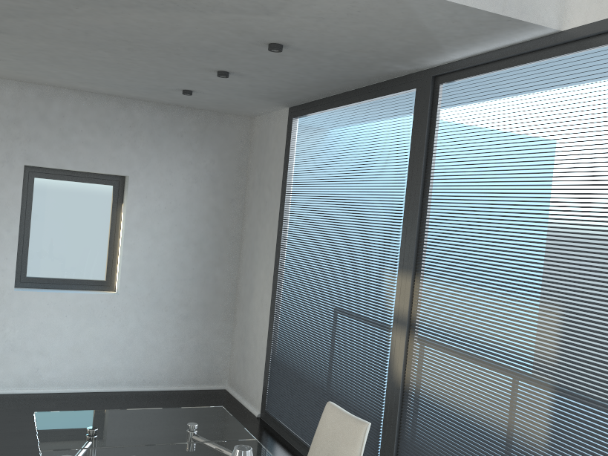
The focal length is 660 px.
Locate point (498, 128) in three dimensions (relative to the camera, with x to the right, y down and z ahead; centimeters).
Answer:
(97, -49, 332)

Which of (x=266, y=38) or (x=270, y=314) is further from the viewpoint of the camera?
(x=270, y=314)

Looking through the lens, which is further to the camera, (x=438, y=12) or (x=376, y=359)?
(x=376, y=359)

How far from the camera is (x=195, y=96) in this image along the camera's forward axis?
5524 millimetres

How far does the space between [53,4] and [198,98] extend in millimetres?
2434

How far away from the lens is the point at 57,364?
5.83 meters

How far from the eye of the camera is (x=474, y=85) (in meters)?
3.52

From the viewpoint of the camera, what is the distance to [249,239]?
629 centimetres

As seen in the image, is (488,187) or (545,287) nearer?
(545,287)

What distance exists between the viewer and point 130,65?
4.52 meters

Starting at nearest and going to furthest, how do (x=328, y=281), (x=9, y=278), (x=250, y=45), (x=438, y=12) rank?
(x=438, y=12)
(x=250, y=45)
(x=328, y=281)
(x=9, y=278)

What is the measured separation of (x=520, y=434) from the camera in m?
2.98

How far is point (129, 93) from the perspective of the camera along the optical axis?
5.68 metres

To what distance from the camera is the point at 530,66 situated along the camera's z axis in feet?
10.4

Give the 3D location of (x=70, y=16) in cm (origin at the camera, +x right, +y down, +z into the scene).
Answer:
(-122, -110, 342)

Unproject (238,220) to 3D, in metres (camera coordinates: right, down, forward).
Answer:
(-0.65, -0.07, 6.49)

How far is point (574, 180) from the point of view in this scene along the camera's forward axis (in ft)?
9.28

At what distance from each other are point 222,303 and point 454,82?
358 centimetres

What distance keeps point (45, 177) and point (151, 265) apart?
1239 millimetres

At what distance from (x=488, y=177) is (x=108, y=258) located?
13.1 feet

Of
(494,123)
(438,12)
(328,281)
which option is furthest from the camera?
(328,281)

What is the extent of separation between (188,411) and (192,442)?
0.44 metres

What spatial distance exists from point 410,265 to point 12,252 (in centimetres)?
360
